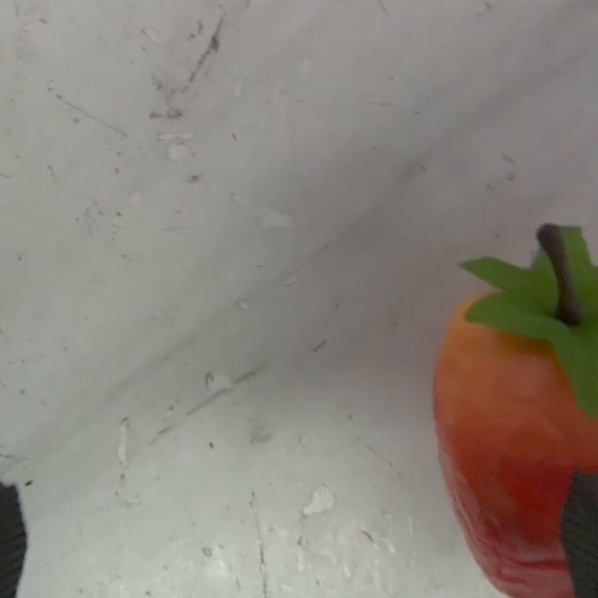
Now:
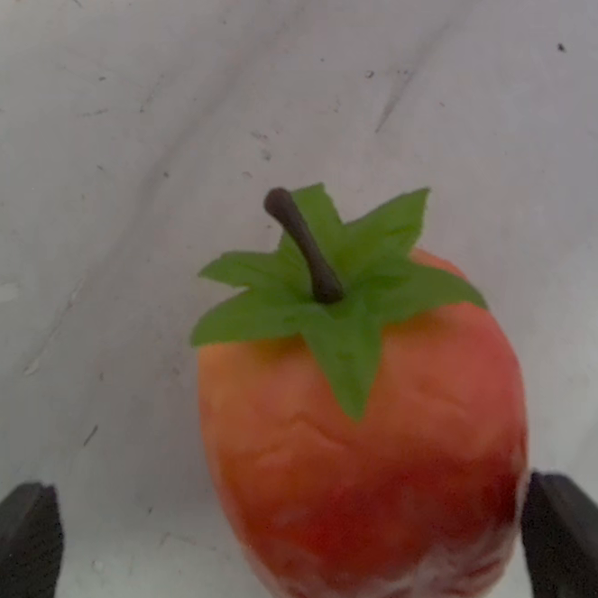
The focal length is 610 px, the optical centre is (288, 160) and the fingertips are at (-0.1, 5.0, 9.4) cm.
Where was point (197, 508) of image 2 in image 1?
[386, 429]
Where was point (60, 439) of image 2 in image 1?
[297, 340]
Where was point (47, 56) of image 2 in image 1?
[353, 49]
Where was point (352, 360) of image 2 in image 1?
[593, 376]
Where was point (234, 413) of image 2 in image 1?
[477, 378]
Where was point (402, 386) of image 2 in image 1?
out of view
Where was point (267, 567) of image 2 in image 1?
[473, 495]
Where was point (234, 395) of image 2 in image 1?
[479, 365]
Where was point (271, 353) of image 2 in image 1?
[518, 345]
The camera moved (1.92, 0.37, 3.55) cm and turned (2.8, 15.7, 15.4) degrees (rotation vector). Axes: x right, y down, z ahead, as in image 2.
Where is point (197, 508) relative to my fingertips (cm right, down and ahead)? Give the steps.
Same point in image 1: (386, 429)
Lens distortion: small
Corrected for the turn = (386, 429) rotated by (-2.8, -15.7, -15.4) degrees = (292, 445)
Parallax in x = 292 - 197 = 95 px
Pixels from centre = 292 - 288 = 4 px
Depth = (focal length * move right - pixels from centre * move ahead) / parallax = (610 * 1.92 - 4 * 3.55) / 95 = (1171.2 - 14.2) / 95 = 1157 / 95 = 12.2 cm
Right of the camera: about -1.8 cm
Down from the camera: about 6.5 cm
From the fingertips = (right, down, depth) - fingertips = (-1.8, 6.5, 12.2) - (-0.1, 5.0, 9.4) = (-1.7, 1.5, 2.8) cm
Between the fingers? no
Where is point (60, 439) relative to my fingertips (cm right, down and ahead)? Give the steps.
Same point in image 1: (297, 340)
Lens distortion: small
Corrected for the turn = (297, 340) rotated by (-2.8, -15.7, -15.4) degrees = (182, 391)
Parallax in x = 182 - 60 = 122 px
Pixels from centre = 182 - 288 = -106 px
Depth = (focal length * move right - pixels from centre * move ahead) / parallax = (610 * 1.92 - (-106) * 3.55) / 122 = (1171.2 - (-376.3)) / 122 = 1547.5 / 122 = 12.7 cm
Right of the camera: about -4.7 cm
Down from the camera: about 5.5 cm
From the fingertips = (right, down, depth) - fingertips = (-4.7, 5.5, 12.7) - (-0.1, 5.0, 9.4) = (-4.6, 0.5, 3.3) cm
Between the fingers? no
